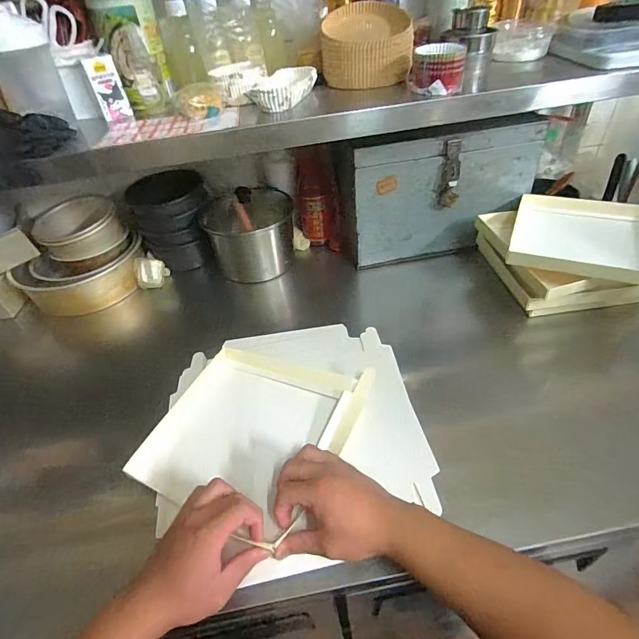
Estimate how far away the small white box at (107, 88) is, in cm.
65.4
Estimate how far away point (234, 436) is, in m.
0.527
